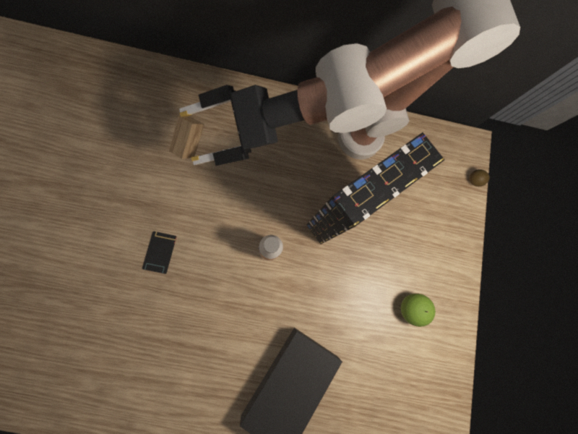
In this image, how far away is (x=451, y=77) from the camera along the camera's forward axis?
2.464 feet

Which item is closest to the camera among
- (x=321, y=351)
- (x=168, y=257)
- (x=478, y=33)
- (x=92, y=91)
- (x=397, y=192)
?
(x=478, y=33)

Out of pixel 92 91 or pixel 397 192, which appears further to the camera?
pixel 92 91

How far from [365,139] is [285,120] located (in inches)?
11.45

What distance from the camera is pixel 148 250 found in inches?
27.47

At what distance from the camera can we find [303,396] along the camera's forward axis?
2.053ft

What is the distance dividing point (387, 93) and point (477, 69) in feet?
1.35

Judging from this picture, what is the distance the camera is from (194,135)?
584mm

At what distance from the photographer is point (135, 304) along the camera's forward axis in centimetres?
67.6

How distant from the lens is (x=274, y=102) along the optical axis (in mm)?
491

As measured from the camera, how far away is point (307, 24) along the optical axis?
0.68m

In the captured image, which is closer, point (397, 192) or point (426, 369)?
point (397, 192)

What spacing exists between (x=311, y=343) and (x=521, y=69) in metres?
0.74

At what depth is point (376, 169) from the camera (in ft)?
1.60

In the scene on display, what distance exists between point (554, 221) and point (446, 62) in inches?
67.17

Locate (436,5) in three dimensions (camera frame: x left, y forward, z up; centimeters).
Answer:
(-20.5, 44.3, 29.5)

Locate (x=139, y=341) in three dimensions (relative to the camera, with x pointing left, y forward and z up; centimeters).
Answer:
(31.3, 66.4, -25.9)

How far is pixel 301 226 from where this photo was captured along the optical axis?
0.74 meters

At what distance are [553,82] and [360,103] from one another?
1.54 metres

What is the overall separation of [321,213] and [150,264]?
0.39 meters

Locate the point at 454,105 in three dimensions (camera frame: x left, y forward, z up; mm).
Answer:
(-445, 852, 297)

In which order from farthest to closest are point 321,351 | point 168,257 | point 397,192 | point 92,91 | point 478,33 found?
point 92,91, point 168,257, point 321,351, point 397,192, point 478,33

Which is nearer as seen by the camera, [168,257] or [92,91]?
[168,257]
